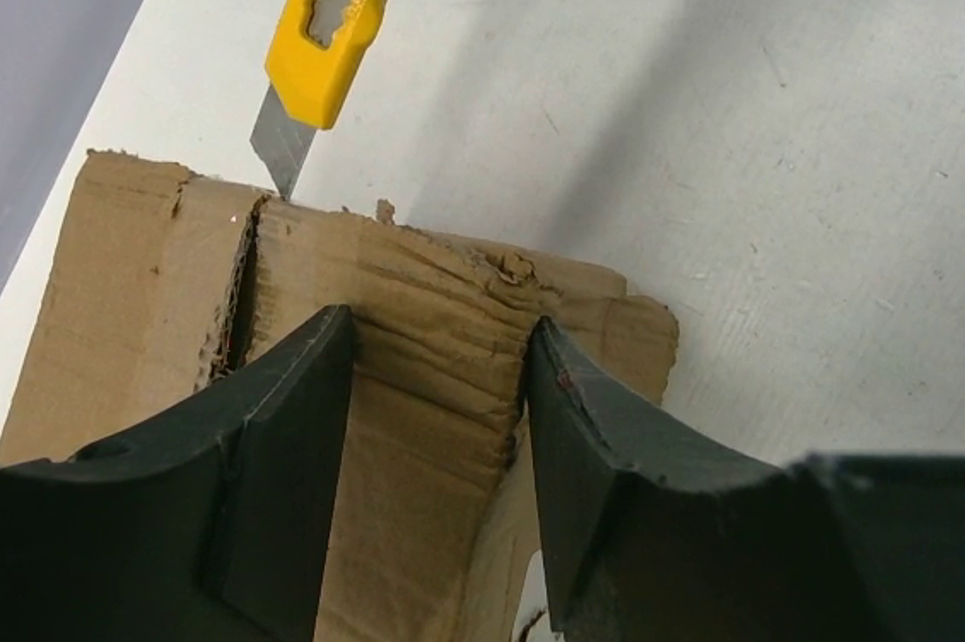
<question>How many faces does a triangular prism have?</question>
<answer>Five faces</answer>
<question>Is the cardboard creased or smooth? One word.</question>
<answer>Creased</answer>
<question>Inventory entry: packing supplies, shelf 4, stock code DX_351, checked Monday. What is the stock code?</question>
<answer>The stock code is DX_351.</answer>
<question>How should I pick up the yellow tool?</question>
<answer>Grip it by its handle and keep clear of the sharp, exposed blade.</answer>
<question>Distance between end-effector fingertips and the yellow knife at [330, 29]? I need it in m.</question>
<answer>0.069</answer>
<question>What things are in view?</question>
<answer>There is a yellow utility knife, some worn brown cardboard and two dark gripper fingers over a whitish surface.</answer>
